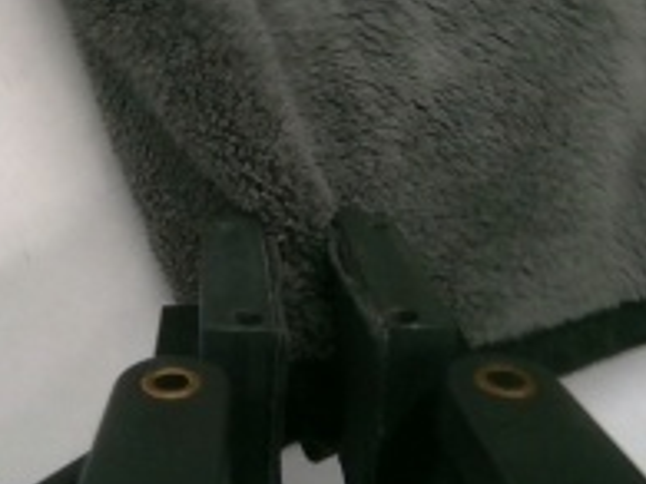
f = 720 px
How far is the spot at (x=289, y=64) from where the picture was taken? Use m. 0.128 m
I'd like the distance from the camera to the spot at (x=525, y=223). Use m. 0.140 m
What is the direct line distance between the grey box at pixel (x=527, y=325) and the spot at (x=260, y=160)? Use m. No grey box in this image
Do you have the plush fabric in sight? Yes
